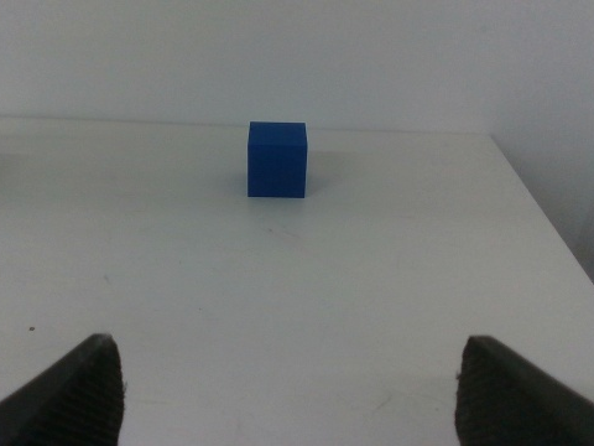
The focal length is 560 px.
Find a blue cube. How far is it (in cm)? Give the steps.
Pixel: (279, 138)
Endpoints: (277, 123), (277, 196)
Apparent size = 196 - 123 = 73 px
Physical size ~ 6.6 cm
Distance = focal length * physical size / apparent size = 560 * 6.6 / 73 = 50.6 cm
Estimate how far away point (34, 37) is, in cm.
61.2
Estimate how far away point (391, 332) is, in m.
0.349
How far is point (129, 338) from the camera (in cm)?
34.0
